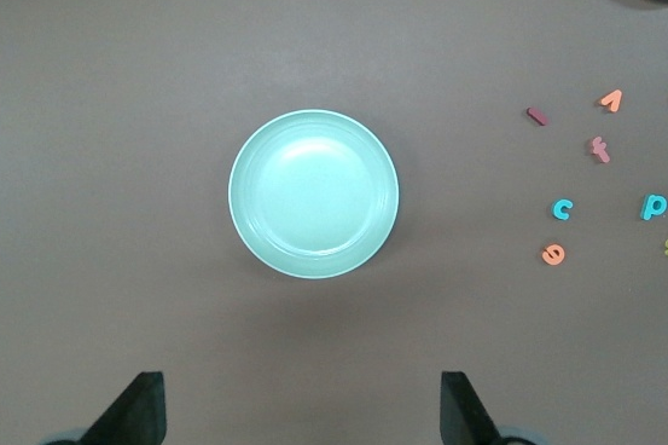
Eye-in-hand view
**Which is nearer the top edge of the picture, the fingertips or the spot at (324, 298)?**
The spot at (324, 298) is closer to the top edge than the fingertips.

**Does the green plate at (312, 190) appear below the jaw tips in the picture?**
No.

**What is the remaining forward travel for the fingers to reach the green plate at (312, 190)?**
Roughly 0.400 meters.

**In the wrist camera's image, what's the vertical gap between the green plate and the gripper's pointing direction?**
Nudge it 0.044 meters up.

